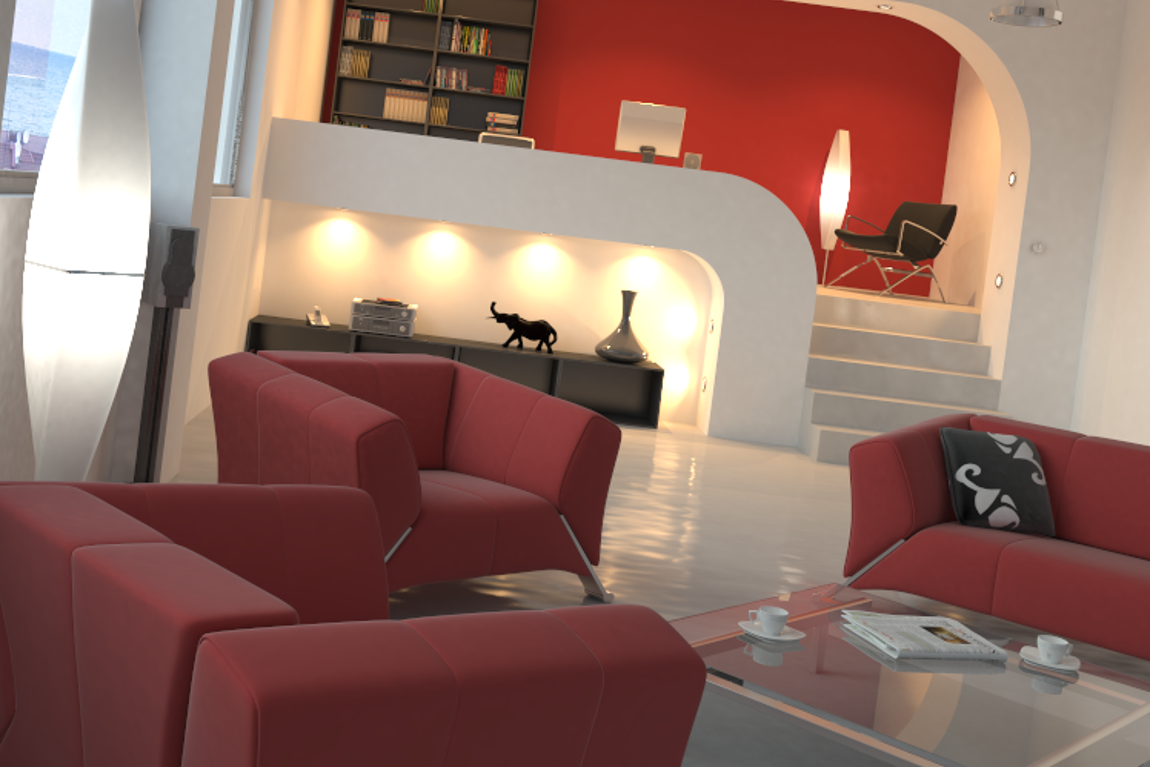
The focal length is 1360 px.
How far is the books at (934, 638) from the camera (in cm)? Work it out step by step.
Edges: (851, 632), (993, 643)
Real size ≈ 39.5 cm
Apparent size = sqrt((993 - 851)^2 + (643 - 632)^2) = 142 px
Distance = focal length * real size / apparent size = 1360 * 39.5 / 142 = 378.3 cm
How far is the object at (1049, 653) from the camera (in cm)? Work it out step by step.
Edges: (1019, 651), (1080, 664)
Real size ≈ 16.9 cm
Apparent size = sqrt((1080 - 1019)^2 + (664 - 651)^2) = 62 px
Distance = focal length * real size / apparent size = 1360 * 16.9 / 62 = 370.7 cm
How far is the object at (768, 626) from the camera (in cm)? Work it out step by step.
Edges: (739, 626), (805, 633)
Real size ≈ 17.6 cm
Apparent size = sqrt((805 - 739)^2 + (633 - 626)^2) = 66 px
Distance = focal length * real size / apparent size = 1360 * 17.6 / 66 = 362.7 cm
